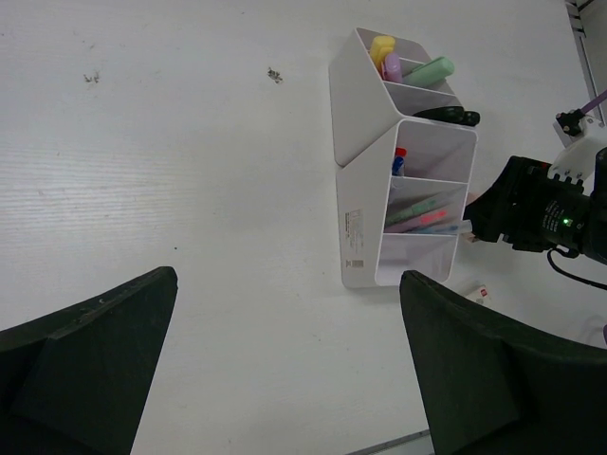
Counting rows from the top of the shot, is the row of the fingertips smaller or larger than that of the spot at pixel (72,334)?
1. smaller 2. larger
1. smaller
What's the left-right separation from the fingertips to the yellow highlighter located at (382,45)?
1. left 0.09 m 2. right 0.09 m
2. right 0.09 m
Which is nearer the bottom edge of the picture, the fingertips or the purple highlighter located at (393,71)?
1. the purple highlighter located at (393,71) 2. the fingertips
2. the fingertips
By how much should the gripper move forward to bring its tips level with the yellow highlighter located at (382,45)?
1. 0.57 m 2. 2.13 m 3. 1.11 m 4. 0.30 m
4. 0.30 m
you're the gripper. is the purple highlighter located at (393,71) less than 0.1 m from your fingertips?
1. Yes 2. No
2. No
